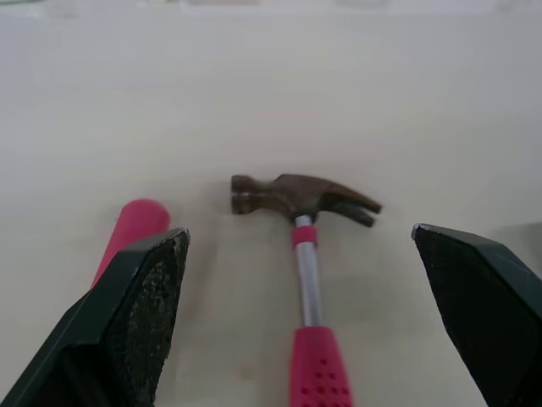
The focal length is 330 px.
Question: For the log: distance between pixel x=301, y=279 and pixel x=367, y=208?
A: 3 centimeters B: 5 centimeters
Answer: B

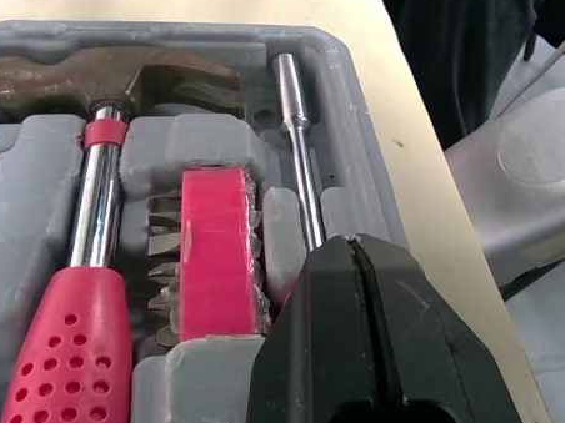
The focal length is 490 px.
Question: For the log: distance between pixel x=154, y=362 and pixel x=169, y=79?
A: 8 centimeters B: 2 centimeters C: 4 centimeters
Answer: A

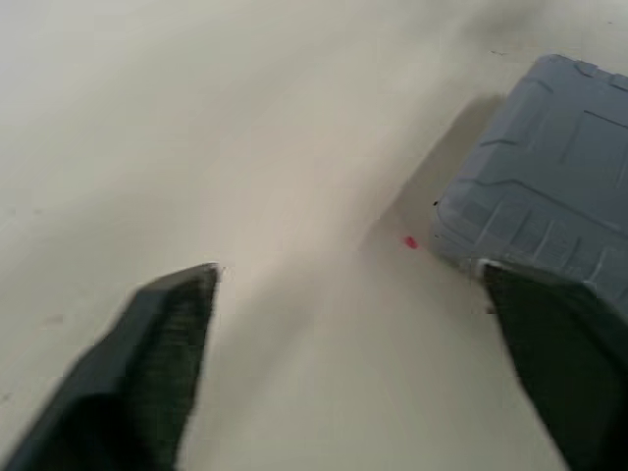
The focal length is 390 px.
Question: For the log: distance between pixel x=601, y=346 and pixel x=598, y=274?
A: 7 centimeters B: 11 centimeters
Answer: B

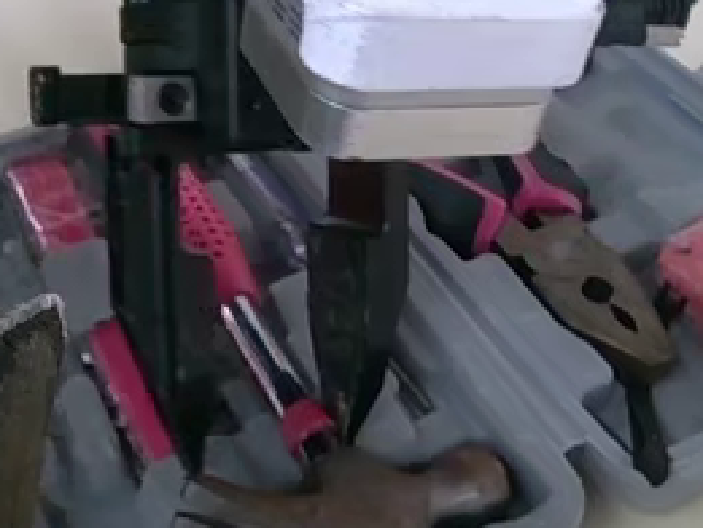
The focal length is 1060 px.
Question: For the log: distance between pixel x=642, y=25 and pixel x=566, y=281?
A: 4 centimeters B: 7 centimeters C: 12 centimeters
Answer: C

